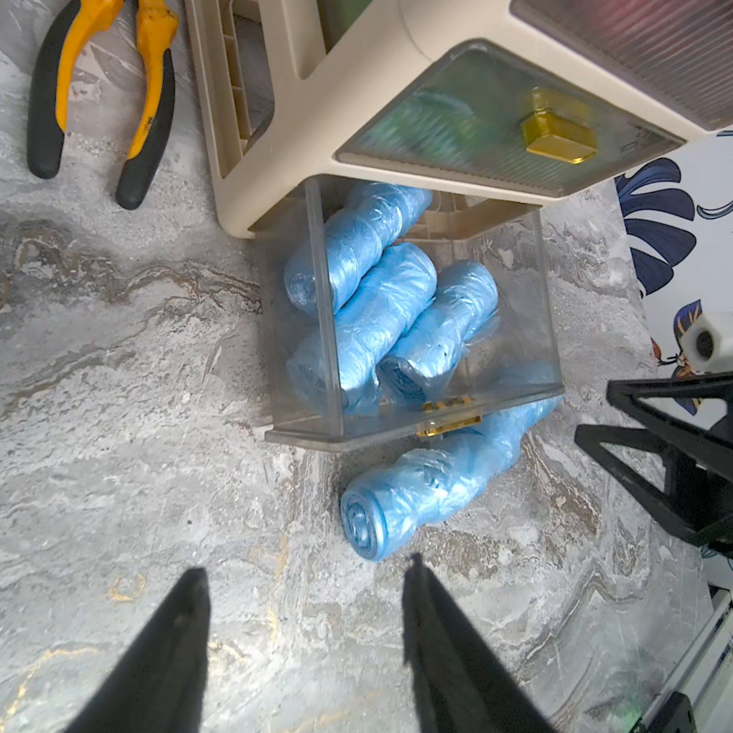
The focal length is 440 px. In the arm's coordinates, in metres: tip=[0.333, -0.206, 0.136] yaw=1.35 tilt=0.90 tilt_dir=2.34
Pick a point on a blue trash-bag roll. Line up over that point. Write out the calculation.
Blue trash-bag roll: at (383, 207)
Going straight down, the gripper lands at: (150, 528)
Error right in the picture: about 0.096 m
Error up in the picture: about 0.153 m
Picture right, in the arm's axes = (cos(yaw), sin(yaw)) = (cos(1.35), sin(1.35)) = (0.219, 0.976)
Picture up, in the arm's axes = (-sin(yaw), cos(yaw)) = (-0.976, 0.219)
Move = error right * picture right + error up * picture up = 0.096 * (0.219, 0.976) + 0.153 * (-0.976, 0.219) = (-0.128, 0.127) m
New position = tip + move = (0.333, -0.206) + (-0.128, 0.127) = (0.205, -0.079) m
Length of the move = sqrt((-0.128)^2 + 0.127^2) = 0.180 m
Lined up before the move (within 0.02 m)? 0.180 >= 0.02, so no
